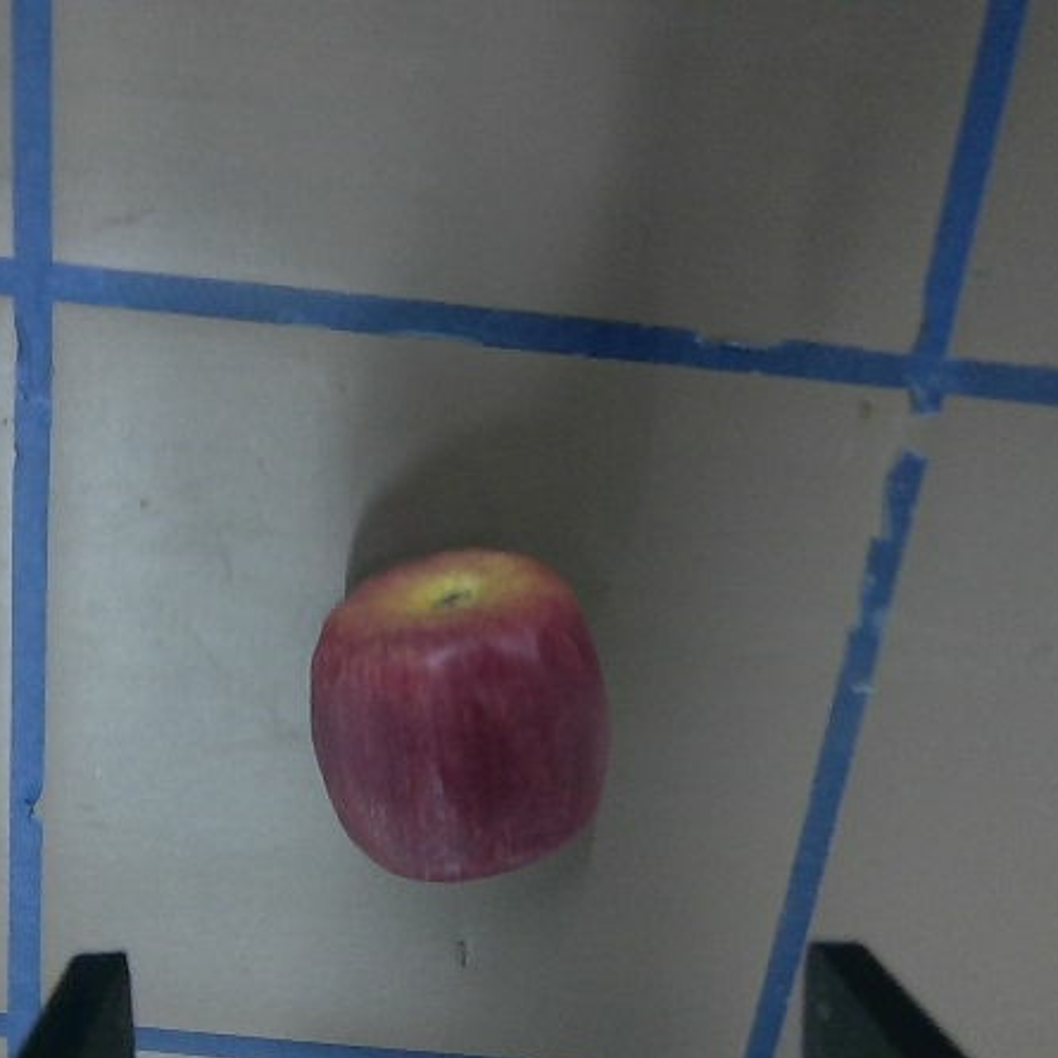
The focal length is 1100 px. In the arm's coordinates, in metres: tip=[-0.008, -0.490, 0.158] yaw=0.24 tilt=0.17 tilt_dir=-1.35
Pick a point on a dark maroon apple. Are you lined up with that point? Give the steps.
Dark maroon apple: at (455, 671)
Spot straight below the gripper: (433, 713)
Error right in the image ≈ 0.005 m
Error up in the image ≈ 0.008 m
Image right, in the arm's axes = (cos(yaw), sin(yaw)) = (cos(0.24), sin(0.24)) = (0.971, 0.238)
Image up, in the arm's axes = (-sin(yaw), cos(yaw)) = (-0.238, 0.971)
Move = error right × image right + error up × image up = 0.005 × (0.971, 0.238) + 0.008 × (-0.238, 0.971) = (0.003, 0.009) m
Target = tip + move = (-0.008, -0.490) + (0.003, 0.009) = (-0.005, -0.481) m
Length of the move = √(0.003² + 0.009²) = 0.009 m
Lined up (within 0.02 m)? 0.009 < 0.02, so yes
